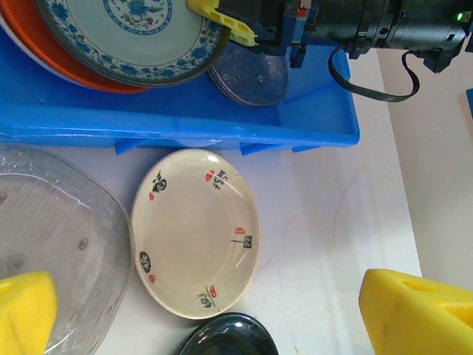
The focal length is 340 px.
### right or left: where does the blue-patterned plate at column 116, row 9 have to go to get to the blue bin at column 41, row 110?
Left.

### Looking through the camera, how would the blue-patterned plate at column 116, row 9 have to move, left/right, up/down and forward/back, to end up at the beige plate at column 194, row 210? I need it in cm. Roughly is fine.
6cm to the right, 16cm down, 7cm forward.

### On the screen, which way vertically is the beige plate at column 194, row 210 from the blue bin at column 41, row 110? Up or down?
Down.

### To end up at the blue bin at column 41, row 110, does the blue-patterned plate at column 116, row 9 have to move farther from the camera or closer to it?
Closer.

